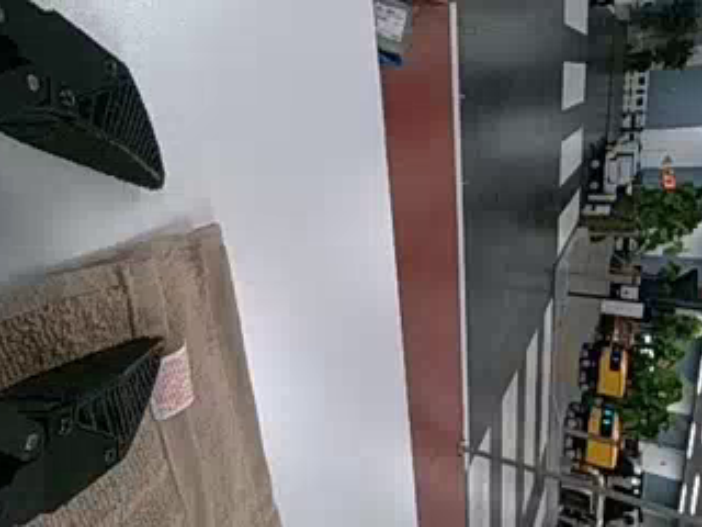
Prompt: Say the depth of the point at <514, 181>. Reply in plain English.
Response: It's roughly 4.0 m from the lens.

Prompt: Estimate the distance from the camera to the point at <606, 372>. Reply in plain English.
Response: The point at <606, 372> sits about 8.3 m away.

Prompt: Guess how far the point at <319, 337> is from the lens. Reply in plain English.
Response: Estimated at 0.3 m.

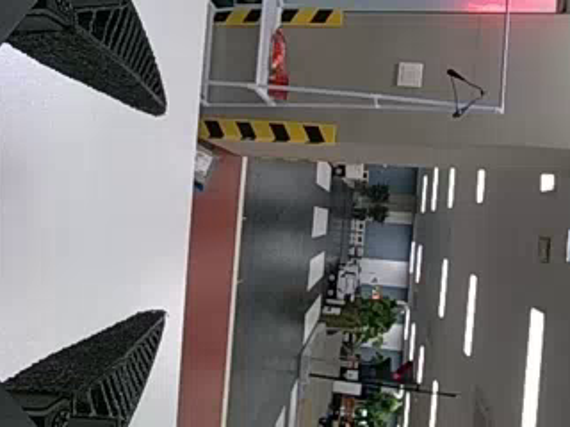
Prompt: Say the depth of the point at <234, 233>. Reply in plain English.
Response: It's roughly 3.0 m from the lens.

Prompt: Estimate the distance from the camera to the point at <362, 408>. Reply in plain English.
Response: The point at <362, 408> sits about 11.5 m away.

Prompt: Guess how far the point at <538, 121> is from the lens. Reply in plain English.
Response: Estimated at 1.8 m.

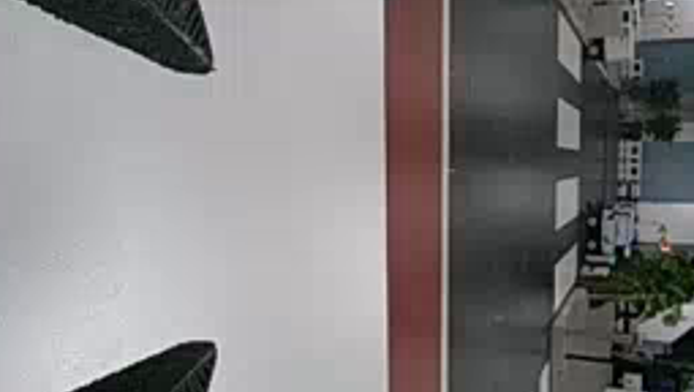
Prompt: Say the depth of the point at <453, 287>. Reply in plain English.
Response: It's roughly 3.3 m from the lens.

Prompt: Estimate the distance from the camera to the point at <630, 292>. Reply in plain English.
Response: The point at <630, 292> sits about 7.9 m away.

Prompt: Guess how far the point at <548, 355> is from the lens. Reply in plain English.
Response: Estimated at 5.9 m.

